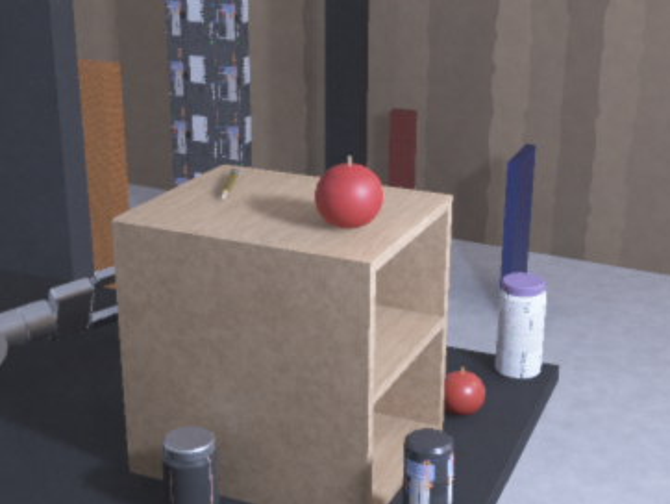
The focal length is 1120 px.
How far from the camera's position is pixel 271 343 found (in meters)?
1.230

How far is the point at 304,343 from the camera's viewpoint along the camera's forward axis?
1.212 metres

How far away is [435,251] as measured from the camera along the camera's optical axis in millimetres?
1382

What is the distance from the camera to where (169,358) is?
51.10 inches

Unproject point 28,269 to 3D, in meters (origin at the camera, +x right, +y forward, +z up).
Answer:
(-0.696, 2.557, -0.040)

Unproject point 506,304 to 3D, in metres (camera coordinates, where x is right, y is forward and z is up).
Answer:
(0.243, 1.584, -0.075)

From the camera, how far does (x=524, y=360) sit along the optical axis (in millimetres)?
1600

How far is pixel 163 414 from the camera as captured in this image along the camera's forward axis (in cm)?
132.9

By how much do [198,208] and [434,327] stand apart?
0.322 metres

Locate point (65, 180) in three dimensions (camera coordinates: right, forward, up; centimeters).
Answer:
(-58.4, 243.8, 15.4)

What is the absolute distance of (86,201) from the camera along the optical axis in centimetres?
252.0

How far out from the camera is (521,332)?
1585 mm

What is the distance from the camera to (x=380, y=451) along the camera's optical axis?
140.1 cm

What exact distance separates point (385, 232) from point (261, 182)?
241mm
